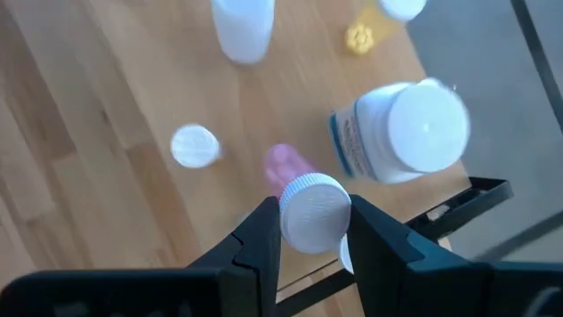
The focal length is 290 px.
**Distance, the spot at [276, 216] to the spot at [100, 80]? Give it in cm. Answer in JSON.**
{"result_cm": 32.3}

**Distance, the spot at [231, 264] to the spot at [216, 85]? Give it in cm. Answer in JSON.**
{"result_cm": 15.4}

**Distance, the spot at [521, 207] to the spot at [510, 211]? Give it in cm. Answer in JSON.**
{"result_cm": 6.7}

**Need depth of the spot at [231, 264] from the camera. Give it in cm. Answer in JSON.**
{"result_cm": 5.9}

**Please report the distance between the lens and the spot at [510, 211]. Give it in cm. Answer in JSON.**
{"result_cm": 131.1}

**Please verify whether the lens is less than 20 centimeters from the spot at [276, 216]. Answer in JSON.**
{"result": true}

